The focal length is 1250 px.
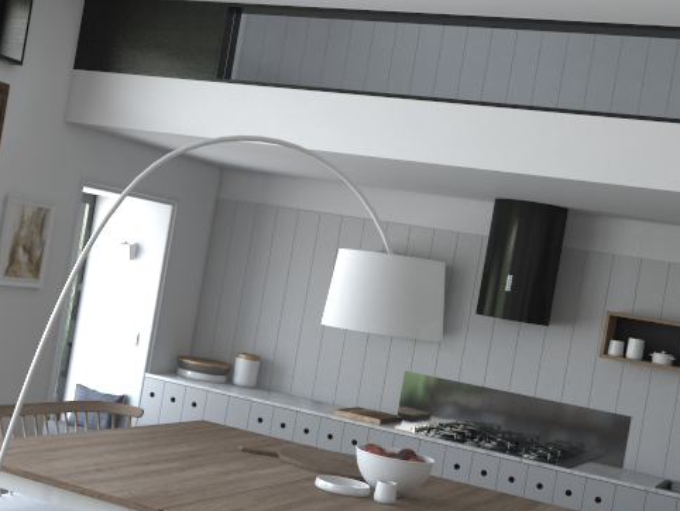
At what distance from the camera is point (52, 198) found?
21.7 ft

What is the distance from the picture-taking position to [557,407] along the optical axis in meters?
7.47

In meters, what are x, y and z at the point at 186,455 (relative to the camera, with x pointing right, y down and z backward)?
(-0.62, 0.82, -5.06)

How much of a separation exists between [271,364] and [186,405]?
2.30 feet

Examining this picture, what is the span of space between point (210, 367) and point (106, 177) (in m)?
1.55

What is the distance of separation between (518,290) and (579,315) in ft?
1.63

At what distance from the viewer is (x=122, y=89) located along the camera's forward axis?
256 inches

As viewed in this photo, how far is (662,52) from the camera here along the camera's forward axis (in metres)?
5.60

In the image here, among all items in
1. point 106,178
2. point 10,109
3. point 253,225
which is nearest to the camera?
point 10,109

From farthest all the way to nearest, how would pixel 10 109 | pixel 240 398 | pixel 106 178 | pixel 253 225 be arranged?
pixel 253 225 → pixel 240 398 → pixel 106 178 → pixel 10 109

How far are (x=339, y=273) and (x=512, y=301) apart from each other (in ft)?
8.99

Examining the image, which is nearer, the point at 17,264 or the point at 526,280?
the point at 17,264

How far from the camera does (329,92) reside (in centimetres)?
607

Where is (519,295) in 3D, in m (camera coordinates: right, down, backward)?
(0.99, 0.22, -7.19)

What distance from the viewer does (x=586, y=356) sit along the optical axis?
7.44 metres

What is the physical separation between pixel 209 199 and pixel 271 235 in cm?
49

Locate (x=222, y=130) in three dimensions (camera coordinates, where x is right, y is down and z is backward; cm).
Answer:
(-60, -63, -626)

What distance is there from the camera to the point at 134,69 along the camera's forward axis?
6.48 metres

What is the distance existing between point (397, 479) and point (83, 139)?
9.68ft

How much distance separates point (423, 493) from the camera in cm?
521

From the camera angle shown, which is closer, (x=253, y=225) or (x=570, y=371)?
(x=570, y=371)

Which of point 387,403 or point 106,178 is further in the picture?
point 387,403

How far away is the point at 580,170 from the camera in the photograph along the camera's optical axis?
221 inches
